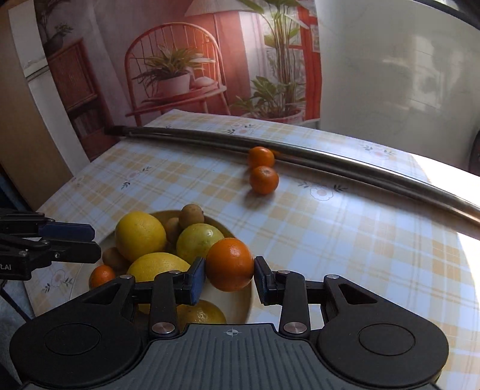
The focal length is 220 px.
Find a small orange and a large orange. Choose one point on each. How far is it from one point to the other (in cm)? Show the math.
Small orange: at (264, 178), depth: about 27.7 cm
Large orange: at (229, 263), depth: about 13.2 cm
Gap across the image: about 8.4 cm
Depth gap = 27.7 - 13.2 = 14.5 cm
Straight-line distance = sqrt(gap across the image^2 + depth gap^2) = sqrt(8.4^2 + 14.5^2) = 16.8 cm
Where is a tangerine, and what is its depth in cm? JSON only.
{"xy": [102, 274], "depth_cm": 19.8}
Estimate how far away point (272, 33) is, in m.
0.751
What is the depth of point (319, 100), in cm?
102.1
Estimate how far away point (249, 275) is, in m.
0.135
